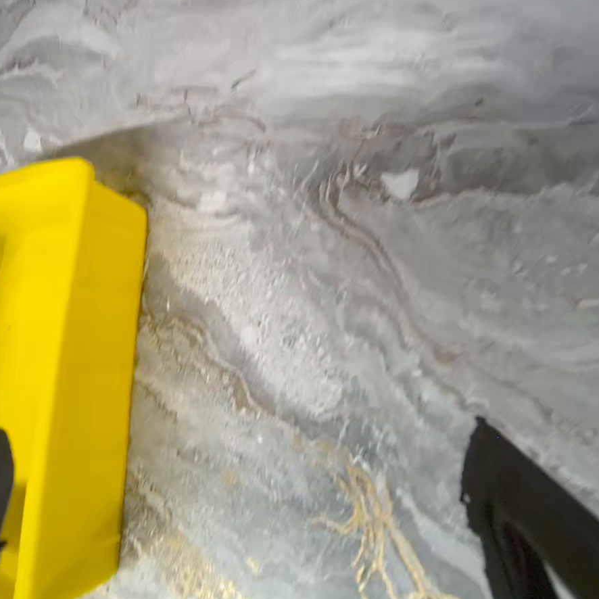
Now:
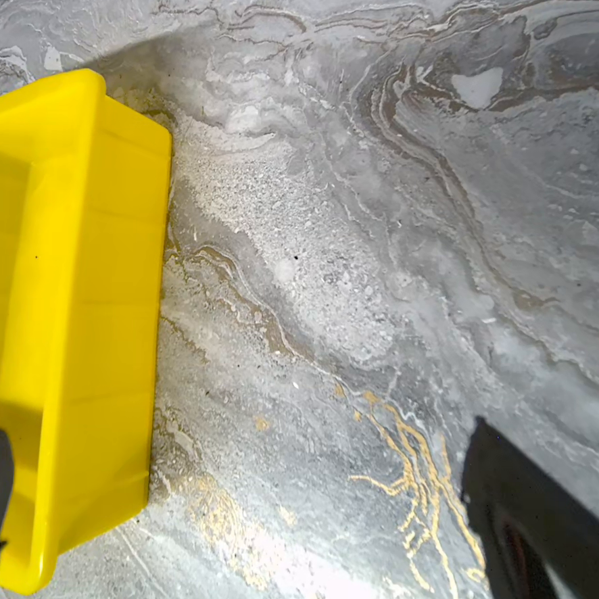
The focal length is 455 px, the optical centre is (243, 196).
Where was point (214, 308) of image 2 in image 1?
[185, 372]
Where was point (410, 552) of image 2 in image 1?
[361, 584]
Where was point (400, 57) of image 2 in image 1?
[341, 156]
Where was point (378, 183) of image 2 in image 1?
[327, 259]
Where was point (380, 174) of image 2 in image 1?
[328, 252]
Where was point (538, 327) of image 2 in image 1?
[453, 377]
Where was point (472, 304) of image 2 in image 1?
[403, 360]
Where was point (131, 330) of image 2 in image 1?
[108, 394]
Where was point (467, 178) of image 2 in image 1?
[396, 255]
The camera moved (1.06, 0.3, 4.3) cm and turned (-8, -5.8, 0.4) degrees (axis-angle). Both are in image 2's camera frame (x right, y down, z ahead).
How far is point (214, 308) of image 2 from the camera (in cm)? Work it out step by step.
In image 1: (185, 372)
Lens distortion: small, but non-square pixels can throw off triangulation
Estimated depth: about 26.6 cm
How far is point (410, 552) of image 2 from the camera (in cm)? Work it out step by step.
In image 1: (361, 584)
Lens distortion: small, but non-square pixels can throw off triangulation
Estimated depth: about 18.9 cm
